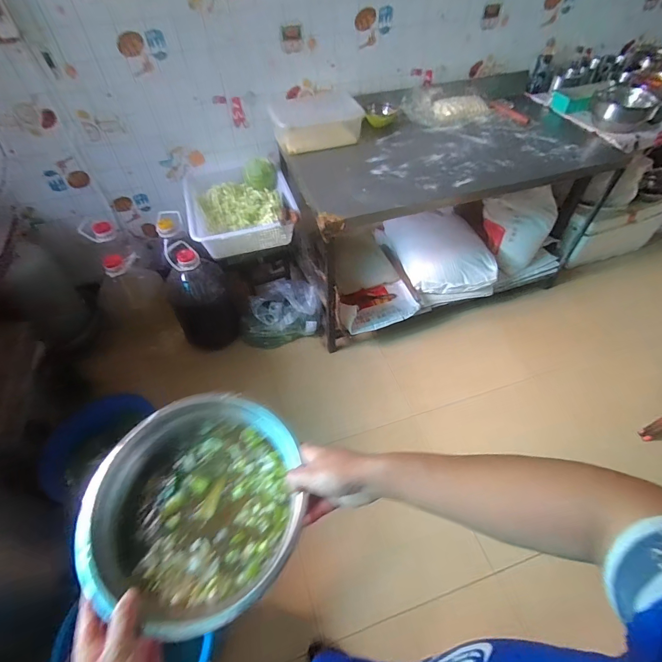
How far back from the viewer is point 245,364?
1.844 meters

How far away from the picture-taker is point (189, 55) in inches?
56.65

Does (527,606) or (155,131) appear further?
(155,131)

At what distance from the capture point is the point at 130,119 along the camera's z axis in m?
1.531

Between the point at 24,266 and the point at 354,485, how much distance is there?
69.38 inches

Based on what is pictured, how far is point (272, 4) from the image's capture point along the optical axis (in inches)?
55.31

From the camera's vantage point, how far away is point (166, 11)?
1327mm

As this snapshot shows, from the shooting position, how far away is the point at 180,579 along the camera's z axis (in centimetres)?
41.2

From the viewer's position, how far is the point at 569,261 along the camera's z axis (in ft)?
6.944

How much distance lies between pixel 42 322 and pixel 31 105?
0.822 metres

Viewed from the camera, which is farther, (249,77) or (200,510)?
(249,77)

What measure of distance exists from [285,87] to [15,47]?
951 mm

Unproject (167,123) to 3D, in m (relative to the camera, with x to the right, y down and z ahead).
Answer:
(-0.699, -0.888, 1.584)

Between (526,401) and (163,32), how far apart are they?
225.4cm

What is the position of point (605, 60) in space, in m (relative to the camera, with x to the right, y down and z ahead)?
(1.398, -1.378, 1.891)

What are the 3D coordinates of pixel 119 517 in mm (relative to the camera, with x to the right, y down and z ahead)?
(-252, 222, 442)

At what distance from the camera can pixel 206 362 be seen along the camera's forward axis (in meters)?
1.797

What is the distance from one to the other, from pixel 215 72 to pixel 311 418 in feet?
5.245

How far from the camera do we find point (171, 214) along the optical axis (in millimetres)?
1704

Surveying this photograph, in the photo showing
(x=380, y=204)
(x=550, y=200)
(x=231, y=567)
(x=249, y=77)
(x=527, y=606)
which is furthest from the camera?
(x=550, y=200)

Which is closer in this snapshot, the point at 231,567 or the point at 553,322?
the point at 231,567

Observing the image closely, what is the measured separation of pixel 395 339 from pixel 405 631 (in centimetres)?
123.6

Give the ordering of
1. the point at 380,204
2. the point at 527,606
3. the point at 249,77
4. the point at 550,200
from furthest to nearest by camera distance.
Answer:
the point at 550,200 → the point at 249,77 → the point at 380,204 → the point at 527,606
